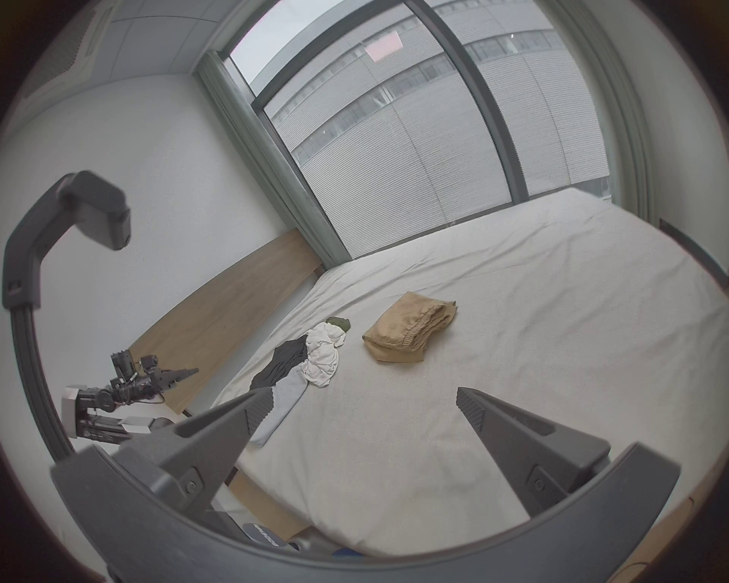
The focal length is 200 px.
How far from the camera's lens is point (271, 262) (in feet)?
4.309

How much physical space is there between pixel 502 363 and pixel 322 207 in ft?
5.218

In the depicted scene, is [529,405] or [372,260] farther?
[372,260]

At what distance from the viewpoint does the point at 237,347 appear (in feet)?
3.183

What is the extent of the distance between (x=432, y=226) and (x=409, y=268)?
56.4cm

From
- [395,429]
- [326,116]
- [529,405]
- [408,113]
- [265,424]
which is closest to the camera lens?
[529,405]

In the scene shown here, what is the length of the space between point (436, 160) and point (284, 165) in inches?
42.74

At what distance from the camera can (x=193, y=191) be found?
0.945 m

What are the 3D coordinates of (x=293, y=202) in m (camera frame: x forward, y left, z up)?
(1.407, 0.549, 0.706)

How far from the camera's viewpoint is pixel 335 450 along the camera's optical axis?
37.3 centimetres

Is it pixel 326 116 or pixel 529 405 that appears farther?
pixel 326 116

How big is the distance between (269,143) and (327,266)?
1121mm

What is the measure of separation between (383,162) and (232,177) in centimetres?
114.0

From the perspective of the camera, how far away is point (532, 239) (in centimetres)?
60.0

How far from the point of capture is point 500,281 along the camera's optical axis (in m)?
0.541

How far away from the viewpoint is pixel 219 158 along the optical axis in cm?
111.0

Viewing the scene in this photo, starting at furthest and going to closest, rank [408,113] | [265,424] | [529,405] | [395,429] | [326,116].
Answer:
[326,116] → [408,113] → [265,424] → [395,429] → [529,405]

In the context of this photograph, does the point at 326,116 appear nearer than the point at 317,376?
No

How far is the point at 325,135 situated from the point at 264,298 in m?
1.241

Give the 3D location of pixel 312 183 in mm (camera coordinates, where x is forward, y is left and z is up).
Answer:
(1439, 413, 880)

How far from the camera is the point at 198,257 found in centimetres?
94.7

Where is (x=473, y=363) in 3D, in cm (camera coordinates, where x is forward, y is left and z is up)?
(38.8, -24.3, -15.8)

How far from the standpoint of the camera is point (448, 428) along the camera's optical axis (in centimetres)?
30.6
